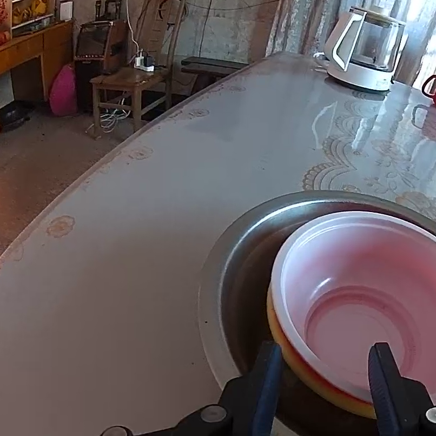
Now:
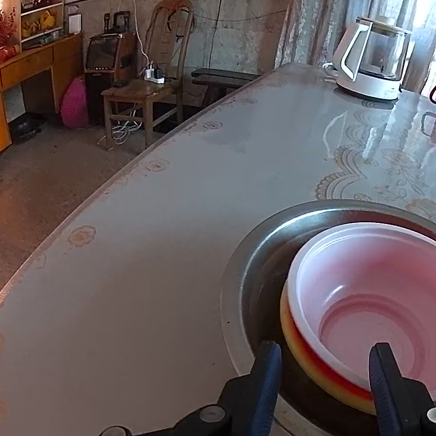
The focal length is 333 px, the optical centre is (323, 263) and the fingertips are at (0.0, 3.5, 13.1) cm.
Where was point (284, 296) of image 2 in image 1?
[269, 289]
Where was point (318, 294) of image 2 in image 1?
[304, 287]
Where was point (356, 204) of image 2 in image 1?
[344, 196]
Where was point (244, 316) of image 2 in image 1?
[223, 312]
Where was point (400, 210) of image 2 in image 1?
[389, 203]
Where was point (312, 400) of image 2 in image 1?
[295, 405]
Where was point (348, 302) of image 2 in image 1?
[336, 294]
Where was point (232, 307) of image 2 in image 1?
[210, 303]
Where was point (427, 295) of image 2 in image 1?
[419, 289]
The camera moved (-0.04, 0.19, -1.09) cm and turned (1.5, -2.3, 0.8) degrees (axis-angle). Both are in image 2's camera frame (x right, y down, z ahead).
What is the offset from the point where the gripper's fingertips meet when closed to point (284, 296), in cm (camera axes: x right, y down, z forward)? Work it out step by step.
In image 1: (269, 289)
Lens distortion: small
Without the rotation = (269, 289) rotated by (-1.5, 2.3, -0.8) degrees = (283, 298)
Shift in y = 298 - 296 = 2 px, too small to triangulate
Depth by eye ≈ 15.5 cm
Right of the camera = (x - centre x) * depth / focal length = (284 - 323) * 15.5 / 333 = -1.8 cm
Down from the camera = (y - centre y) * depth / focal length = (296 - 263) * 15.5 / 333 = 1.5 cm
From the fingertips = (right, down, depth) - fingertips = (-1.8, 1.5, 15.5) - (0.0, 3.5, 13.1) = (-1.8, -2.0, 2.4) cm
Would the fingertips close on that exact spot? no
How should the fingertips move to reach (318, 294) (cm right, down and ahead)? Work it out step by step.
In image 1: (304, 287)
Lens distortion: small
Without the rotation = (304, 287) rotated by (-1.5, 2.3, -0.8) degrees = (318, 296)
Shift in y = 296 - 294 = 2 px, too small to triangulate
Depth by eye ≈ 18.6 cm
Right of the camera = (x - centre x) * depth / focal length = (318 - 323) * 18.6 / 333 = -0.3 cm
Down from the camera = (y - centre y) * depth / focal length = (294 - 263) * 18.6 / 333 = 1.7 cm
From the fingertips = (right, down, depth) - fingertips = (-0.3, 1.7, 18.6) - (0.0, 3.5, 13.1) = (-0.3, -1.8, 5.5) cm
Would the fingertips close on that exact spot? no
